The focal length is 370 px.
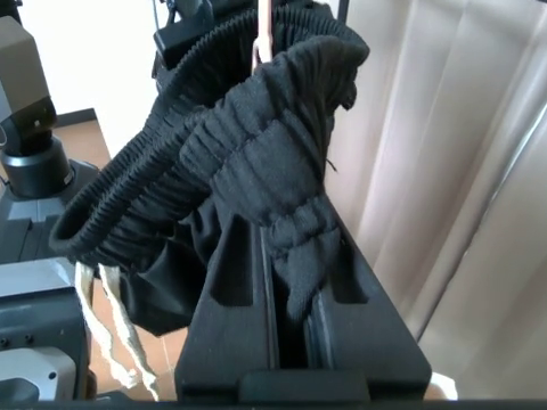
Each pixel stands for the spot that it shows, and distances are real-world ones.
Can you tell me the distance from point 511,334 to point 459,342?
199mm

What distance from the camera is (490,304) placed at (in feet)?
2.916

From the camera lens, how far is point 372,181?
1188 mm

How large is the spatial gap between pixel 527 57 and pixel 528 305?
49.8cm

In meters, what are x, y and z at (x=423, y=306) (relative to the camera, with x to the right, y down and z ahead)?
(0.455, 0.311, 1.138)

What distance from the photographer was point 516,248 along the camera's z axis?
0.778 meters

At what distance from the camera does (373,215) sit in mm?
1256

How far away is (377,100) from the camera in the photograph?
3.369ft

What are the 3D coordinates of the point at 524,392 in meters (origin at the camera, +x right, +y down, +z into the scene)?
(0.575, 0.430, 0.863)

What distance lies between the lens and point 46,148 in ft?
1.590

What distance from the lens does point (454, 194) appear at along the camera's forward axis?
0.889 m

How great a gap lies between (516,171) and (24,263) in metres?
0.834

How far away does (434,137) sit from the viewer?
879 mm

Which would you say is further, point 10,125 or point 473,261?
point 473,261

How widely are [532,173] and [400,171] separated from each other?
372 millimetres

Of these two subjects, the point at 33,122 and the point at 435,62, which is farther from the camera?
the point at 435,62

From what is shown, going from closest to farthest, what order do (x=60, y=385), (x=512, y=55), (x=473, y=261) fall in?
(x=60, y=385) < (x=512, y=55) < (x=473, y=261)

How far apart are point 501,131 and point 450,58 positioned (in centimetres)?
17.9

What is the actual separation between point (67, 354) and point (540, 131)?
2.593ft

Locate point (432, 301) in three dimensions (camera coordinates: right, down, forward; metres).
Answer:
(0.460, 0.280, 1.086)

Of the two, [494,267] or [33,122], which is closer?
[33,122]

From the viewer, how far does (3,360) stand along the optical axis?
365 mm

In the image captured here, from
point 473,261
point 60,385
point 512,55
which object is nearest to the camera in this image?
point 60,385
